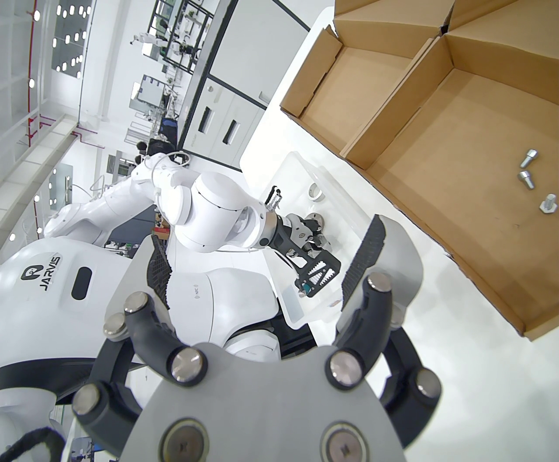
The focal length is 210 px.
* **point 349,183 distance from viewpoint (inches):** 16.6
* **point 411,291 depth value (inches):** 2.9
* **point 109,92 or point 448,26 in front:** point 448,26
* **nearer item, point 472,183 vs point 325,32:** point 472,183
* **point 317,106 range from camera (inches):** 21.4
